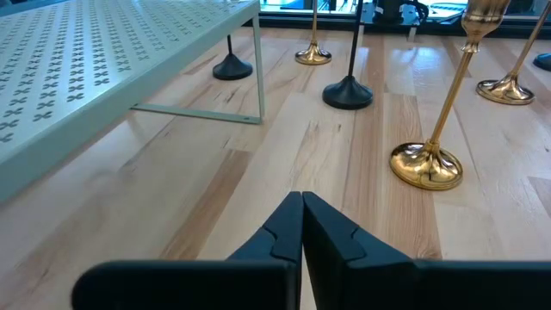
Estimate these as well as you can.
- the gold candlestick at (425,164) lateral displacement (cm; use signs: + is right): 13.3
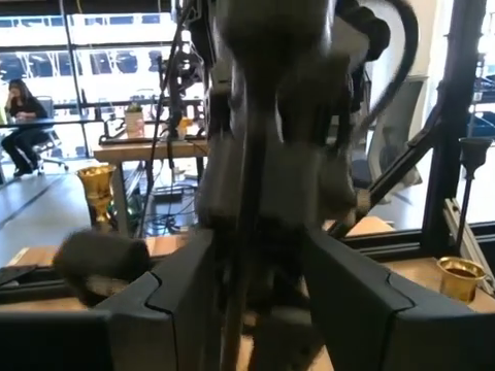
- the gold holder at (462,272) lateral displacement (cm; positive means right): 18.3
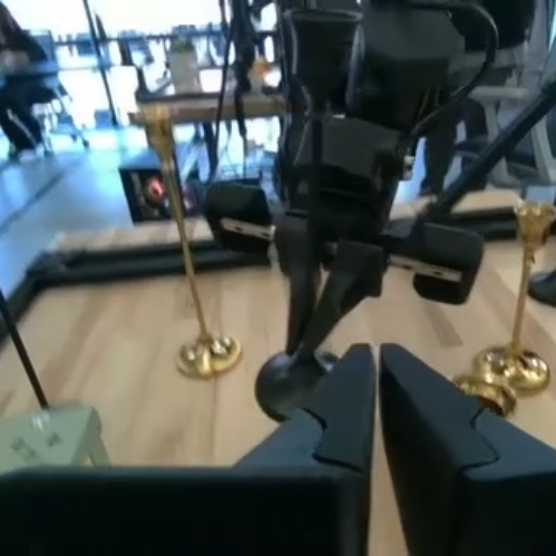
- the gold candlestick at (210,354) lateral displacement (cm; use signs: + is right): -13.8
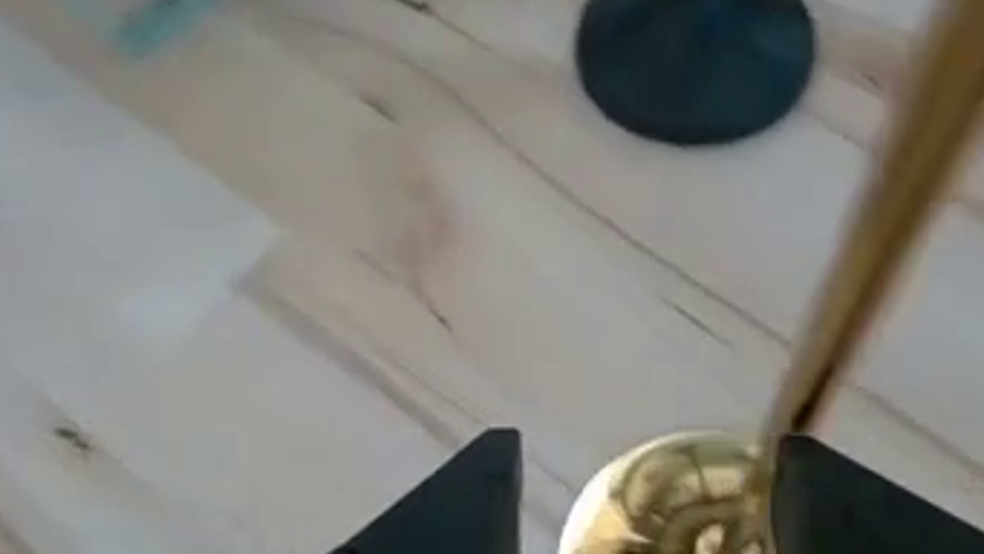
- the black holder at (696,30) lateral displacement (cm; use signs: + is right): 2.7
